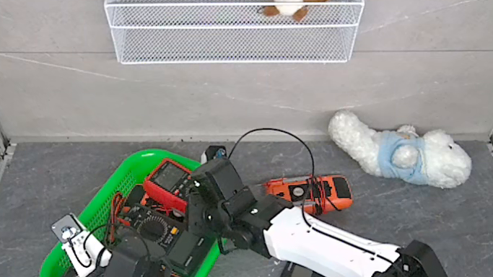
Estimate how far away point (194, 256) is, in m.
0.938
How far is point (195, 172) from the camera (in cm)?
79.3
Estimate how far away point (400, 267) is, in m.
0.603
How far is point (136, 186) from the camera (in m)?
1.077
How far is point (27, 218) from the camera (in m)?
1.097
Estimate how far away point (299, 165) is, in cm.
119.0
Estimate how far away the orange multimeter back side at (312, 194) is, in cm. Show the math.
Edge pixels: (270, 194), (354, 194)
True size ≈ 17.4 cm
Size in the image = 354 - 270 = 84 px
Focal length ≈ 530 px
Distance = focal length × true size / size in the image = 530 × 17.4 / 84 = 109.8 cm
